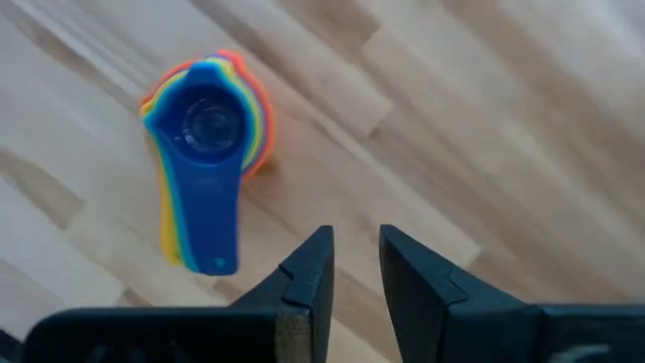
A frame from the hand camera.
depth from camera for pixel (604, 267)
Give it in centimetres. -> It's roughly 30.1 centimetres from the lens.
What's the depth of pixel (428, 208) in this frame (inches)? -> It's about 11.3 inches away.
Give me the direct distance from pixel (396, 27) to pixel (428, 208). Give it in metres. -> Close to 0.154 metres.
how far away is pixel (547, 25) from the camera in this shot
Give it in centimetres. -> The camera is 27.6 centimetres from pixel (547, 25).
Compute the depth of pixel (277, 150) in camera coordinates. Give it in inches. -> It's 10.9 inches away.
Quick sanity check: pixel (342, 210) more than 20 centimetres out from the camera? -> Yep.
